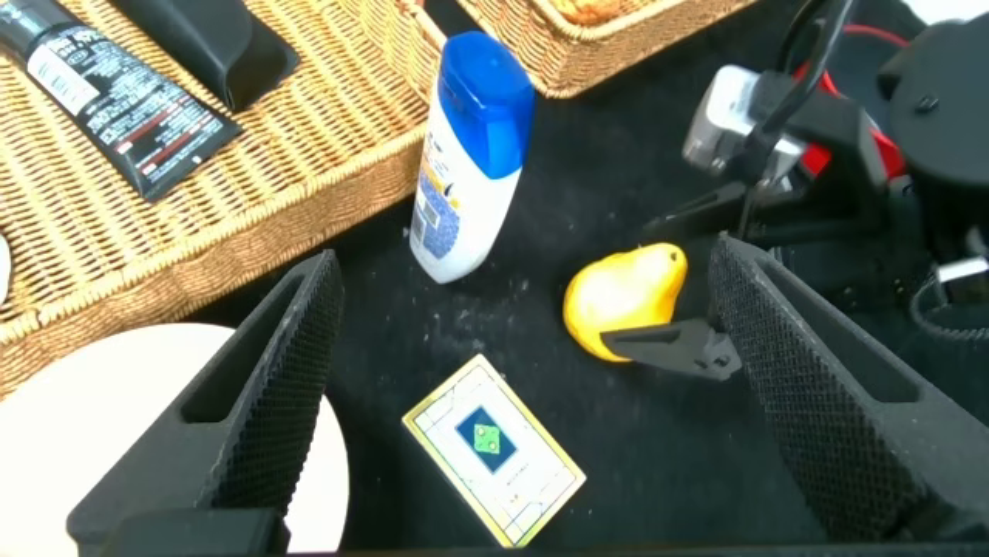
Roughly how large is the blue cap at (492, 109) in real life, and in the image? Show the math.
Physical span ≈ 5.9 cm
Opposite edges: (456, 35), (520, 164)
Apparent span = √((520 - 456)² + (164 - 35)²) = 144 px
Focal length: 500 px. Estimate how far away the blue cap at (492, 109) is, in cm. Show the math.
Distance = focal length · physical span / apparent span = 500 · 5.9 / 144 = 20.5 cm
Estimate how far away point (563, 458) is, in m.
0.295
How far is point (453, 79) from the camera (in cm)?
20.2
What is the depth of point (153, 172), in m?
0.310
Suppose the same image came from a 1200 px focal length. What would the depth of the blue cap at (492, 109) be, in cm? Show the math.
Distance = focal length · physical span / apparent span = 1200 · 5.9 / 144 = 49.2 cm
